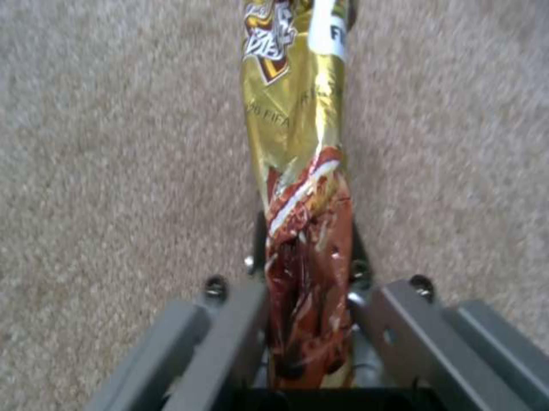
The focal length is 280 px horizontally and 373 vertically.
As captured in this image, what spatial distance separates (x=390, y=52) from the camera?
158mm

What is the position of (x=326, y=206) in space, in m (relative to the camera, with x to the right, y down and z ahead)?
(0.018, 0.001, 0.100)

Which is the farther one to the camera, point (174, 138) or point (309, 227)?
point (174, 138)

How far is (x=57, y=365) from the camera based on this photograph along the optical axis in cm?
12.2

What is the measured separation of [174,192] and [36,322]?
0.074 m

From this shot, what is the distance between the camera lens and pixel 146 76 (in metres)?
0.148

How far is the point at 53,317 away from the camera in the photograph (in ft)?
0.411

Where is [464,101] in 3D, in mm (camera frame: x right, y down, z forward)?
(105, -43, 155)

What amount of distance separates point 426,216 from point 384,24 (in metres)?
0.087

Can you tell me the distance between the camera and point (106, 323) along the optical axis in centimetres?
12.6

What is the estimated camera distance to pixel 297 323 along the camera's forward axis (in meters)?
0.099

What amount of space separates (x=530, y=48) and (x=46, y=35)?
27.4 centimetres

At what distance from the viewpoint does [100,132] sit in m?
0.141

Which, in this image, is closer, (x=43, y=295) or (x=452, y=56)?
(x=43, y=295)

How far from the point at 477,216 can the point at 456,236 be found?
1.5 centimetres

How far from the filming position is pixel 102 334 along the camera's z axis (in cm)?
12.5

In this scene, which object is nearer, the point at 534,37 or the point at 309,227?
the point at 309,227

